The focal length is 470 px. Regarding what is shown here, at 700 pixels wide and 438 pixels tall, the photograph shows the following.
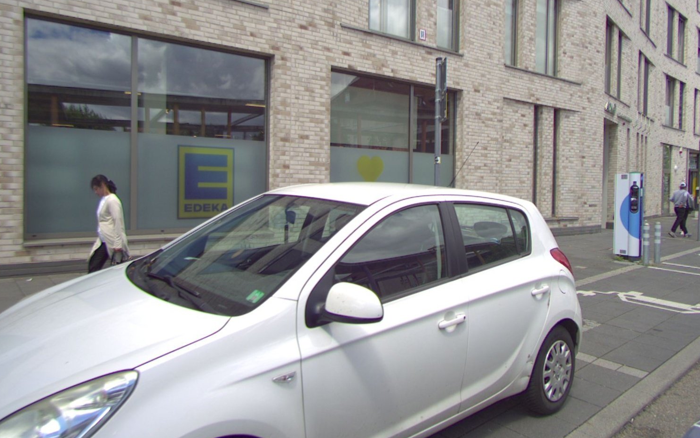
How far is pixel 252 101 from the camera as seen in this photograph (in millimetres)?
8717

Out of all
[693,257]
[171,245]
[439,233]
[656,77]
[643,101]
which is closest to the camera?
[171,245]

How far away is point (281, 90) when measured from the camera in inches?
343

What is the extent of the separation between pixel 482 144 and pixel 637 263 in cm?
434

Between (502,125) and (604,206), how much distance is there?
5.91 metres

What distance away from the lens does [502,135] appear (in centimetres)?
1256

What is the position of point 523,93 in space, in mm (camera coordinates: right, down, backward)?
(4795, -3366, -12966)

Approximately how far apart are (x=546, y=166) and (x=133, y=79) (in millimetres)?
11363

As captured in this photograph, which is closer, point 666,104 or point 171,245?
point 171,245

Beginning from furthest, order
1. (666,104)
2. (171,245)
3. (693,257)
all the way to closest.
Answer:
(666,104)
(693,257)
(171,245)

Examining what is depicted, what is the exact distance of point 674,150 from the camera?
24.9 m

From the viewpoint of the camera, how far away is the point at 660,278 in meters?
8.10

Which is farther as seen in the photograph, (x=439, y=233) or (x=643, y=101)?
(x=643, y=101)

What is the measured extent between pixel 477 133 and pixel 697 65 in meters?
22.4

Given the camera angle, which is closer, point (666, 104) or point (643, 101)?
point (643, 101)

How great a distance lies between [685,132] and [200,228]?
97.5ft

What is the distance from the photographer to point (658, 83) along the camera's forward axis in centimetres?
2232

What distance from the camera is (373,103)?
10629mm

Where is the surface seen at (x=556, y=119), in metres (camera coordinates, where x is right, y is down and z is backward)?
(6.30, -2.93, -14.41)

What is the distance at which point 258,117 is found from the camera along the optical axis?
8742mm

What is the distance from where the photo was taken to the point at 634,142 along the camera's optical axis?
61.6ft

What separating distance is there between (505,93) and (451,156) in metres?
2.44

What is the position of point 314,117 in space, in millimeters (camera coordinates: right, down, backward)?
(-713, -1928, -9164)
